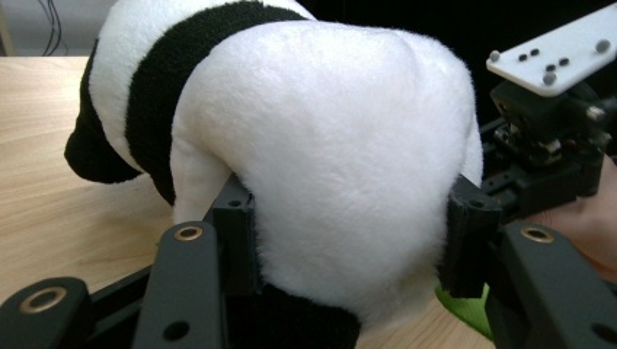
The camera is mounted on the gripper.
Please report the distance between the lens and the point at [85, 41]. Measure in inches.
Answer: about 53.0 inches
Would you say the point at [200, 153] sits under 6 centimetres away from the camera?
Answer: no
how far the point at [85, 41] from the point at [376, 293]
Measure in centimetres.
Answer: about 170.7 centimetres
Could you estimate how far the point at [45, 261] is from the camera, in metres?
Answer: about 0.183 metres
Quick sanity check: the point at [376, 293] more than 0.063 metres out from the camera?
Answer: yes
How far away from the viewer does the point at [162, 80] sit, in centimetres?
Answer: about 10.3 centimetres
